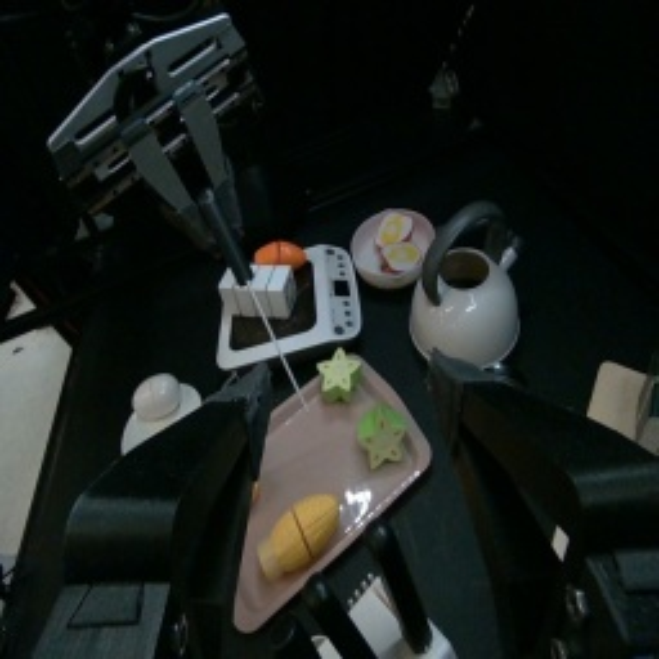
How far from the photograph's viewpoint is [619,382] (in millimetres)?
430

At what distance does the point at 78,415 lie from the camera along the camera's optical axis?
58.3cm

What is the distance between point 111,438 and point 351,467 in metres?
0.335

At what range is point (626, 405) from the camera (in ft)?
1.356

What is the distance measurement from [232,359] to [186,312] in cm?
17.8

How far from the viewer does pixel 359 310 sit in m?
0.566

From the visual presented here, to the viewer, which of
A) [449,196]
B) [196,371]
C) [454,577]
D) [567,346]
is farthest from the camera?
[449,196]

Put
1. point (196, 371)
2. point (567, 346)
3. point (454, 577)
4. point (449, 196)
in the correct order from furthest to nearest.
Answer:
point (449, 196) > point (196, 371) > point (567, 346) > point (454, 577)

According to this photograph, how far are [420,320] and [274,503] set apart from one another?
0.768ft

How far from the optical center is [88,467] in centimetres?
52.1

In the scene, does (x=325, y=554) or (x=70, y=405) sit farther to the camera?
(x=70, y=405)

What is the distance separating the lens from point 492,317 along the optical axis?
46.4 cm

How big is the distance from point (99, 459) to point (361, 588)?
1.213 ft

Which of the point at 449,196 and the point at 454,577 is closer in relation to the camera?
the point at 454,577

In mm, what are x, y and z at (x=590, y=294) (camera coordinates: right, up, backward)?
(332, 34, -508)

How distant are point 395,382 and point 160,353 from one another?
365 mm

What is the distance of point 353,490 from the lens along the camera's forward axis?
420mm

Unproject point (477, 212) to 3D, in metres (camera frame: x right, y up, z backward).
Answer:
(0.177, 0.106, -0.479)

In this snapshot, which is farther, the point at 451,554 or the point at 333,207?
the point at 333,207

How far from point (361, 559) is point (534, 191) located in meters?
0.538

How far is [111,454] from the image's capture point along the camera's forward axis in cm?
52.5

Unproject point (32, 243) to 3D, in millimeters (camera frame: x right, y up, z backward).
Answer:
(-561, 124, -756)

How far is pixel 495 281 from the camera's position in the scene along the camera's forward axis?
1.545 ft
